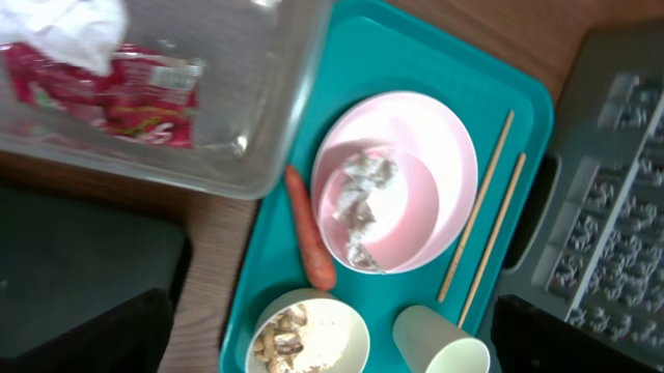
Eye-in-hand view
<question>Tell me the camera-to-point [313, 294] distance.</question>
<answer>About 317 millimetres.</answer>
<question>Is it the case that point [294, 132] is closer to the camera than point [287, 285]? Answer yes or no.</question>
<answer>Yes.</answer>
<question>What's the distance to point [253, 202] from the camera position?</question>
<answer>About 322 millimetres.</answer>
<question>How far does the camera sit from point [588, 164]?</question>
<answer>About 366 millimetres.</answer>
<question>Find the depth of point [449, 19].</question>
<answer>About 350 millimetres.</answer>
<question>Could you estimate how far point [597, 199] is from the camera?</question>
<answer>About 350 millimetres.</answer>
